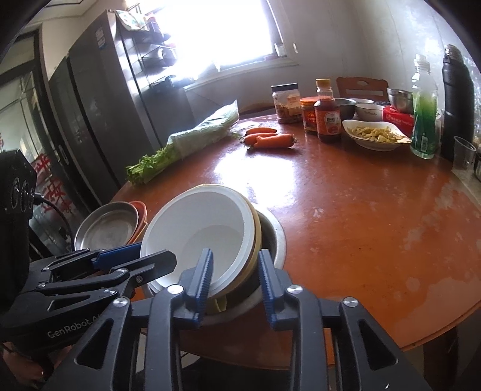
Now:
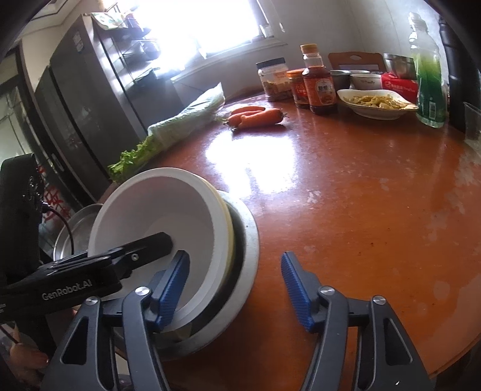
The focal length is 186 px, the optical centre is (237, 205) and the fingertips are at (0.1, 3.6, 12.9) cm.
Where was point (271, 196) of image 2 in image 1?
[285, 210]
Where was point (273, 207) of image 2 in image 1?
[287, 218]
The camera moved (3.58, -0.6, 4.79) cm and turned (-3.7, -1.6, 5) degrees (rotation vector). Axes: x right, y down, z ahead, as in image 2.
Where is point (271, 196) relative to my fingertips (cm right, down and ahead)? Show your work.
Same point in image 1: (285, 210)
Lens distortion: too large to triangulate
Estimated depth ≈ 19.5 cm
Right of the camera = (x − centre x) × depth ÷ focal length = (271 − 237) × 19.5 ÷ 186 = 3.6 cm
Down from the camera = (y − centre y) × depth ÷ focal length = (196 − 205) × 19.5 ÷ 186 = -0.9 cm
Offset = (right, down, depth) − fingertips = (3.6, -0.9, 19.5) − (0.1, 3.6, 12.9) = (3.5, -4.5, 6.6) cm
Between the fingers? no
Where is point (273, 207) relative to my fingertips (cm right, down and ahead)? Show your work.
Same point in image 1: (287, 218)
Lens distortion: too large to triangulate
Estimated depth ≈ 18.4 cm
Right of the camera = (x − centre x) × depth ÷ focal length = (273 − 237) × 18.4 ÷ 186 = 3.6 cm
Down from the camera = (y − centre y) × depth ÷ focal length = (207 − 205) × 18.4 ÷ 186 = 0.2 cm
Offset = (right, down, depth) − fingertips = (3.6, 0.2, 18.4) − (0.1, 3.6, 12.9) = (3.5, -3.4, 5.5) cm
Between the fingers? no
